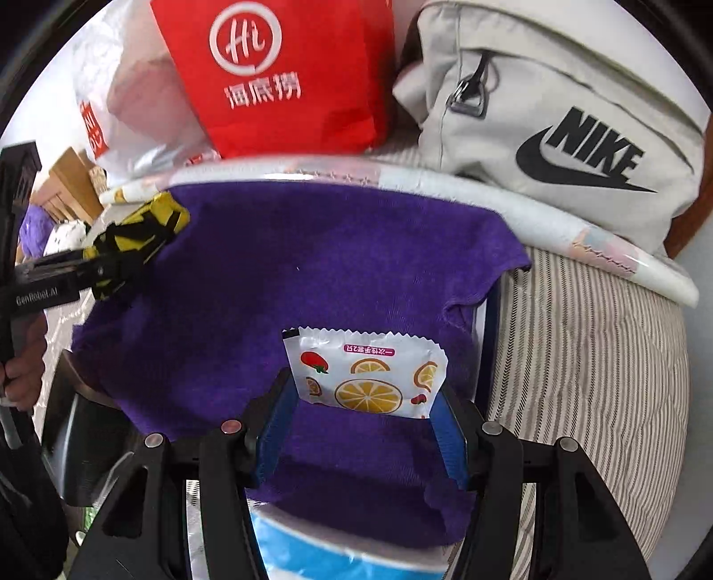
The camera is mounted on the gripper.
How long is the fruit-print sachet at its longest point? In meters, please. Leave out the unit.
0.062

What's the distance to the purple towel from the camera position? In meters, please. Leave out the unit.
0.198

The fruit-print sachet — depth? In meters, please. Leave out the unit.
0.101

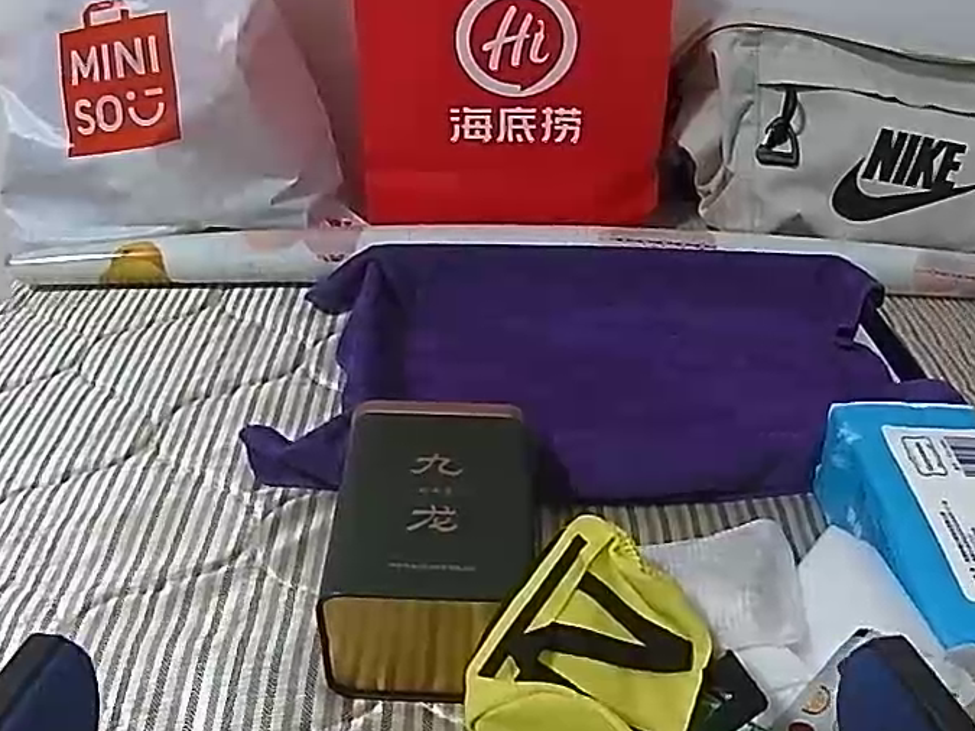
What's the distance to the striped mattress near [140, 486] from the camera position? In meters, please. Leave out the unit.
0.442

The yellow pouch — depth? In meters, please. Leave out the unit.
0.279

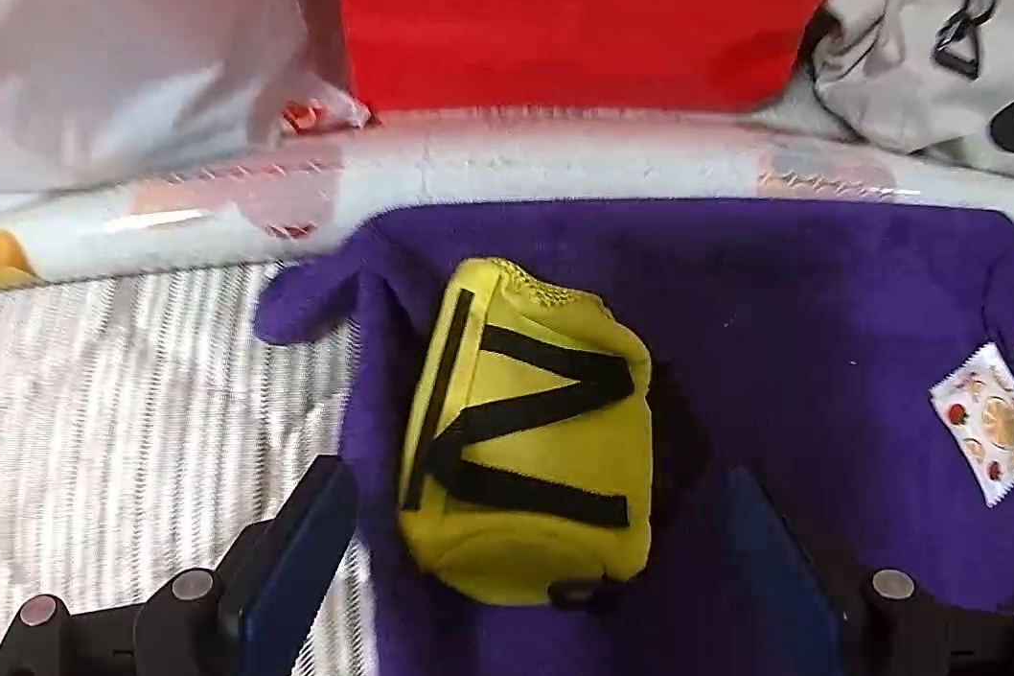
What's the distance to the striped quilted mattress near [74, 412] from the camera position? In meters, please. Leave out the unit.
0.171

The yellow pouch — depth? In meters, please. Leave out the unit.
0.164

